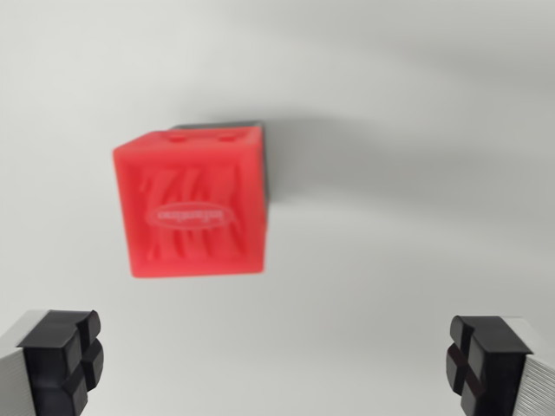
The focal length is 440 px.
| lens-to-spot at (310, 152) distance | 27 cm |
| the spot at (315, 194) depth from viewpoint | 28 cm |
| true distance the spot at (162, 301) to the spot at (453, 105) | 23 cm |
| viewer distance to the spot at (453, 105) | 26 cm |
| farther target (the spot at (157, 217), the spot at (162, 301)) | The spot at (162, 301) |
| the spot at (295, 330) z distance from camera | 31 cm |
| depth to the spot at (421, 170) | 27 cm |
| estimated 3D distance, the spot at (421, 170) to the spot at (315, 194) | 7 cm |
